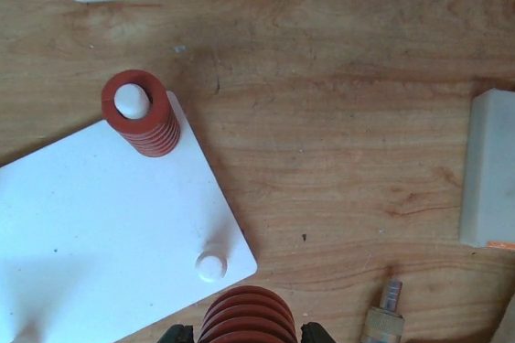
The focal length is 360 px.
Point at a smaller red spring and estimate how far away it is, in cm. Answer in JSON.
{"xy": [141, 114], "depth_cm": 15.6}
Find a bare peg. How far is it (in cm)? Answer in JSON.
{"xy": [210, 266], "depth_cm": 19.0}
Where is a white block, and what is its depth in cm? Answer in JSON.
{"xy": [502, 169], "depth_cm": 21.7}
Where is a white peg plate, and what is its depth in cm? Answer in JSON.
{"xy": [83, 247], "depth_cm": 20.6}
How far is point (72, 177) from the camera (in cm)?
20.6
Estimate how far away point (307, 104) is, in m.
0.228
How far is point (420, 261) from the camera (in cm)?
23.0
